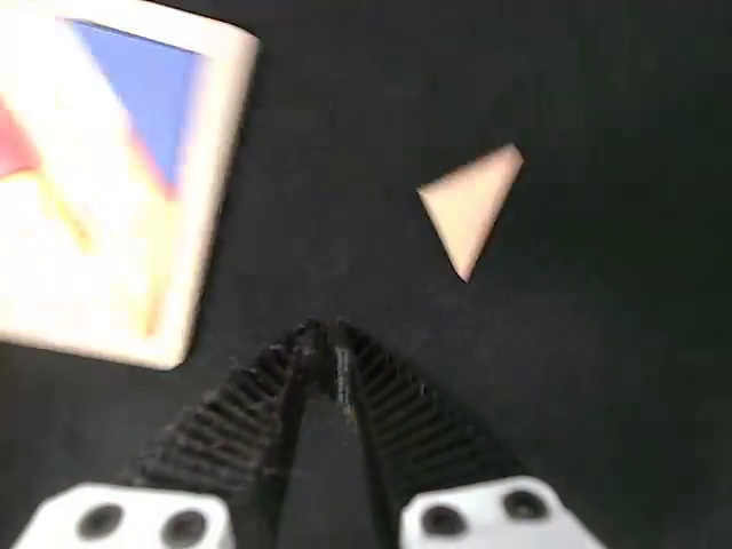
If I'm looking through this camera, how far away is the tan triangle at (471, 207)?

About 18.5 cm.

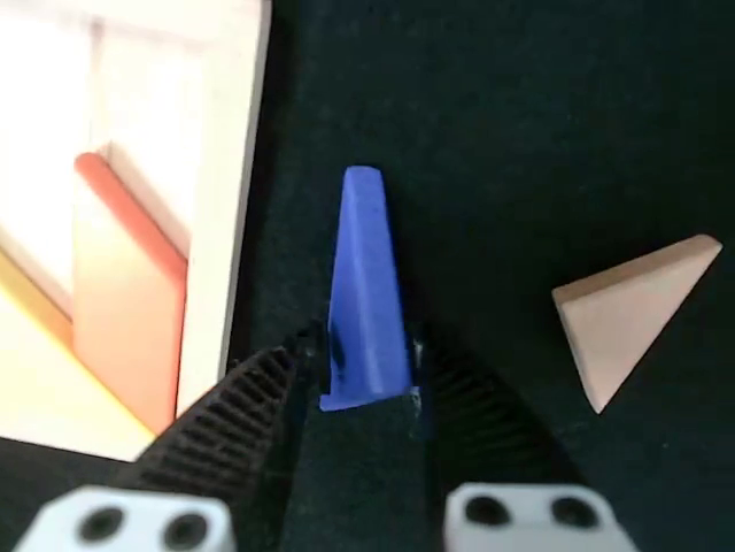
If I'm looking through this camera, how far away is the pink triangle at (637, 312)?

About 11.7 cm.

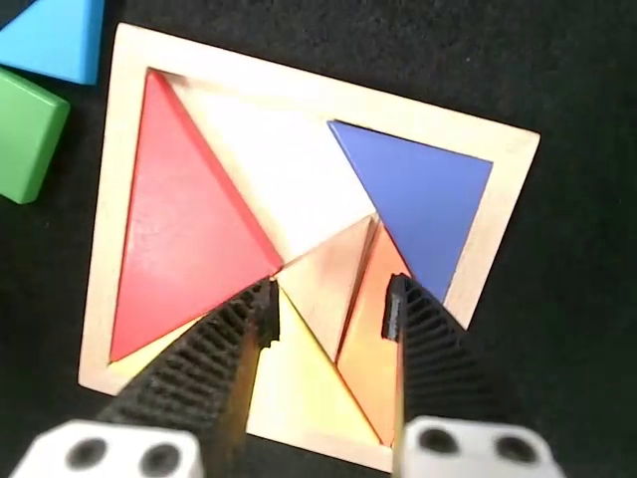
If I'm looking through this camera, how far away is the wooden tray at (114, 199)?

About 14.2 cm.

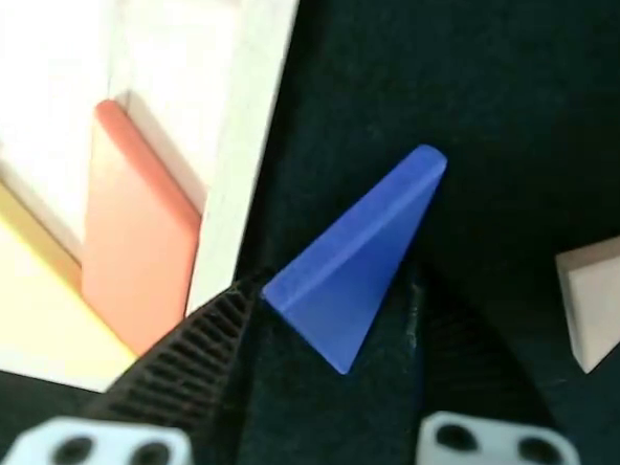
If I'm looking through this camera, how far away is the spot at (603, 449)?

About 15.0 cm.

